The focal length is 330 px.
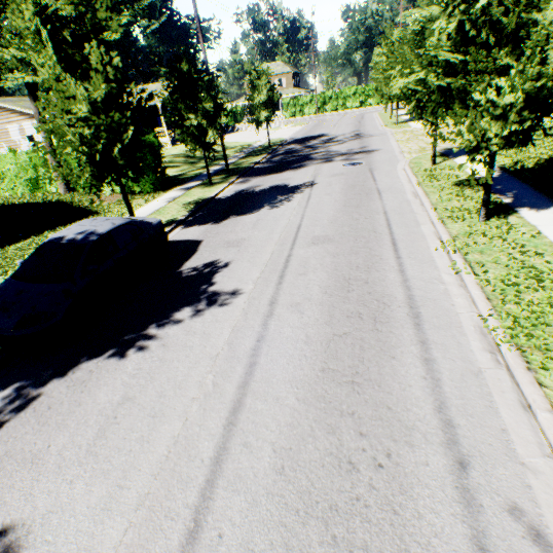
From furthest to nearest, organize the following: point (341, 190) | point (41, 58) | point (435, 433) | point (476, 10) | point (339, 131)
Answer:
1. point (339, 131)
2. point (341, 190)
3. point (41, 58)
4. point (476, 10)
5. point (435, 433)

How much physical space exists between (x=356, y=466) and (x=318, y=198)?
1072cm

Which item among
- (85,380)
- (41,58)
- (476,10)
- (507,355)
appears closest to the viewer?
(507,355)

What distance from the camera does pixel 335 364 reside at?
5171 mm

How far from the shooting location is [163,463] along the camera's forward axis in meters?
4.10

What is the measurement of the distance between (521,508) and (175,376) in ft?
15.1

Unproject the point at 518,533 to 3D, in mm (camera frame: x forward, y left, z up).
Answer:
(3069, -2195, -2334)

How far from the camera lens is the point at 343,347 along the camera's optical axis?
215 inches

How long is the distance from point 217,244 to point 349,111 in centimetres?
5251

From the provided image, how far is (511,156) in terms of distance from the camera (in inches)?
544

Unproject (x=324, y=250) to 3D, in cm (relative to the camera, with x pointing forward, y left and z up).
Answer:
(884, -128, 71)

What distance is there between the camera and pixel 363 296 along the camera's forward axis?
6699 mm

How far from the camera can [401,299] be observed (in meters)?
6.44

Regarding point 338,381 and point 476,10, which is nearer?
point 338,381

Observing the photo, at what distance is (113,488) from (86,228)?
606 centimetres

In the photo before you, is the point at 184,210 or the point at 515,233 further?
the point at 184,210

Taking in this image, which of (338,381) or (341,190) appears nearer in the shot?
(338,381)

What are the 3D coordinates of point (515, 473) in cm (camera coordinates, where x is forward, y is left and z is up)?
(351, -249, -205)

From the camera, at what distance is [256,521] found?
3412mm

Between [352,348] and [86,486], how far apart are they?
4043mm

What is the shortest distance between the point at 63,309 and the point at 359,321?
576cm

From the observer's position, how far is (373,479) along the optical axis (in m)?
3.63

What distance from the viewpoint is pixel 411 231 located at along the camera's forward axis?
9.15 m
